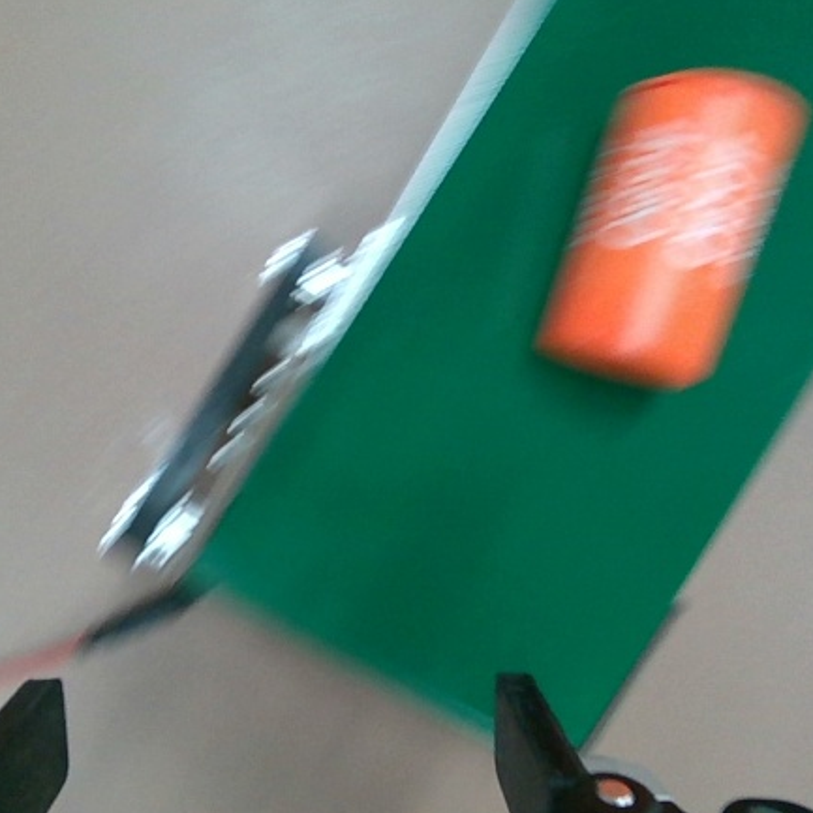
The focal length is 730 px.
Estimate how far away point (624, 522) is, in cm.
24.3
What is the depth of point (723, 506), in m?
0.24
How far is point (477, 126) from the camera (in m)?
0.23
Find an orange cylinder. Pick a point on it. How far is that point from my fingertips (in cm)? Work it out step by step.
Where the fingertips would meet: pixel (284, 692), depth ≈ 16.4 cm
Orange cylinder: pixel (673, 222), depth ≈ 21.7 cm
Forward = object depth − fingertip depth = 21.7 − 16.4 = 5.3 cm
Right of the fingertips ≈ 11.3 cm
Down from the fingertips ≈ -12.1 cm
Straight-line distance = √(forward² + right² + down²) = √(5.3² + 11.3² + (-12.1)²) = 17.4 cm
